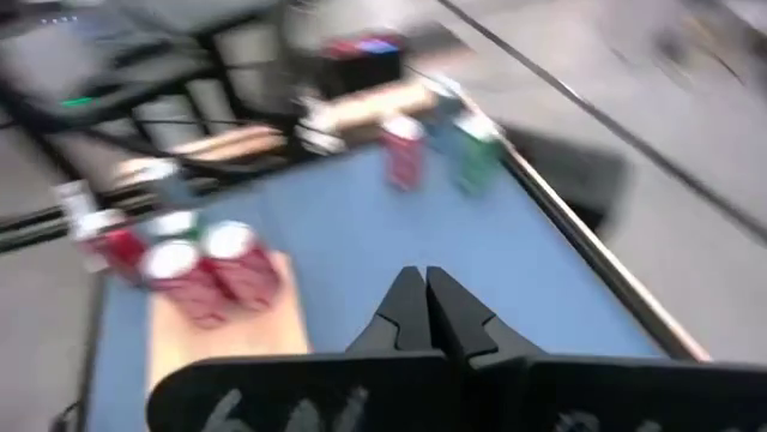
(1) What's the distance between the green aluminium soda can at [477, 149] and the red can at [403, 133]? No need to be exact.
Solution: around 124 millimeters
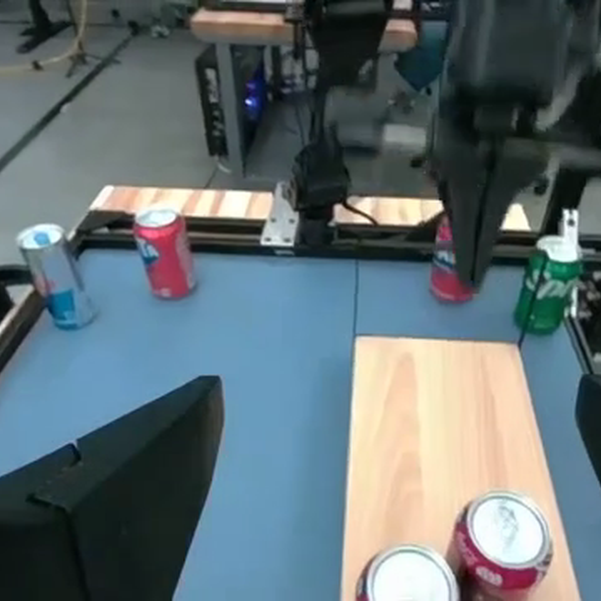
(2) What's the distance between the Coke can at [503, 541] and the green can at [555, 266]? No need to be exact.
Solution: around 388 millimeters
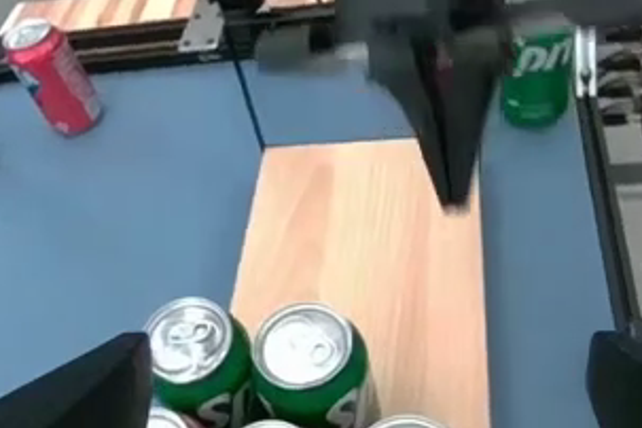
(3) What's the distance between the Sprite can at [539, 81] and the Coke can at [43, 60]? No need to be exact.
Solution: around 507 millimeters
